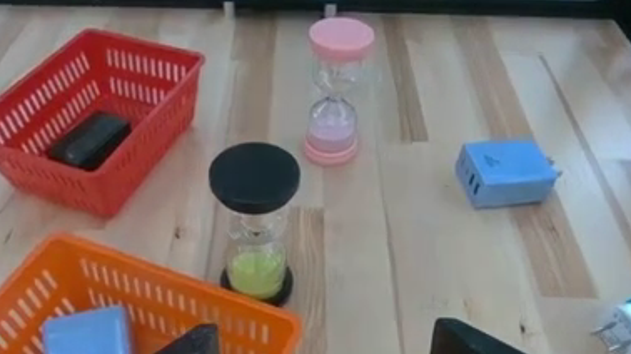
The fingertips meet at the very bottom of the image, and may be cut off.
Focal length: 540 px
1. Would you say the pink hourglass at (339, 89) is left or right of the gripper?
right
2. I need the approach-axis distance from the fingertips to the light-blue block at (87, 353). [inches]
6.1 inches
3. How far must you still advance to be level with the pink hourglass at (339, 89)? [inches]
12.1 inches
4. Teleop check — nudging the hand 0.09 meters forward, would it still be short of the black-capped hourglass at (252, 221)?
yes
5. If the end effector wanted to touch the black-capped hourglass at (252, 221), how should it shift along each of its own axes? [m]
left: 0.027 meters, down: 0.028 meters, forward: 0.181 meters
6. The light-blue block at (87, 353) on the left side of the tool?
yes
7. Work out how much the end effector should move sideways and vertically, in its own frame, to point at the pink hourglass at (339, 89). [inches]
right: 1.2 inches, up: 1.3 inches
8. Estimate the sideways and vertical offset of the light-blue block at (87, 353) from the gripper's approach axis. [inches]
left: 4.5 inches, down: 3.6 inches
